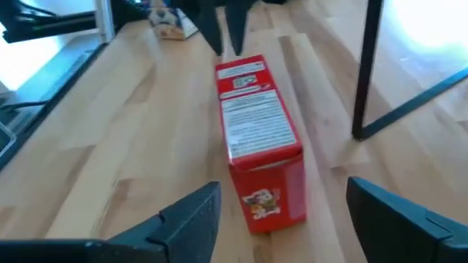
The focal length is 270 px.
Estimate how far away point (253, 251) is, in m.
0.175
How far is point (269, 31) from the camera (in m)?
0.444
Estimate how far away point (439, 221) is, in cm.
6.7
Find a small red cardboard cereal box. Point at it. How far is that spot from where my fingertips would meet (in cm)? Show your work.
Where the fingertips would meet: at (286, 187), depth ≈ 10.9 cm
Small red cardboard cereal box: at (264, 143), depth ≈ 14.2 cm
Forward = object depth - fingertip depth = 14.2 - 10.9 = 3.3 cm
Right of the fingertips ≈ -0.8 cm
Down from the fingertips ≈ -1.8 cm
Distance = sqrt(forward^2 + right^2 + down^2) = sqrt(3.3^2 + (-0.8)^2 + (-1.8)^2) = 3.8 cm
